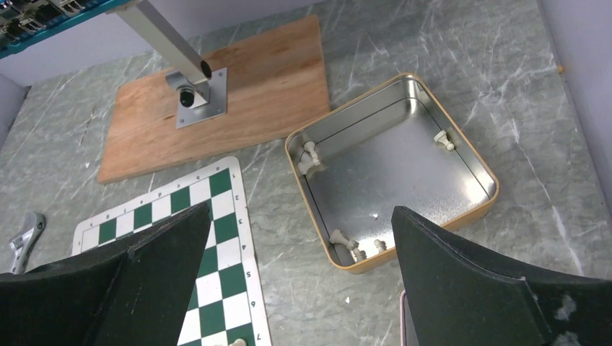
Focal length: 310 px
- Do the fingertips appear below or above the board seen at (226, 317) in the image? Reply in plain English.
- The fingertips appear above the board seen at (226, 317) in the image.
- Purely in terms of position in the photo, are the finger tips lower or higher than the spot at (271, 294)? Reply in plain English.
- In the photo, the finger tips appear higher than the spot at (271, 294).
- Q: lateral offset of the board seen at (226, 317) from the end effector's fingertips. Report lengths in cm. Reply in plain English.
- 10.2 cm to the left to line up with the board seen at (226, 317).
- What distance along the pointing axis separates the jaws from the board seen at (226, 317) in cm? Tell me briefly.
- Looks like 3.0 cm.
